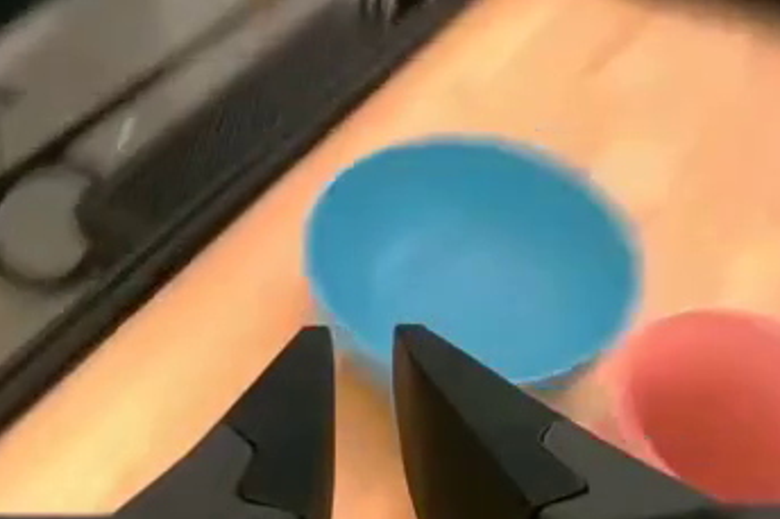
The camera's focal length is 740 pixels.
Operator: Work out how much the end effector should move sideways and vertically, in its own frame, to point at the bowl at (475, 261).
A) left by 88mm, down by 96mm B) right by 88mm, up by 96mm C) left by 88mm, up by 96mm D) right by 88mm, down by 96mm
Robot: D
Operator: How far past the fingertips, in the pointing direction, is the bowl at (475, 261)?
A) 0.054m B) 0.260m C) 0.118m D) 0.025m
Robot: B
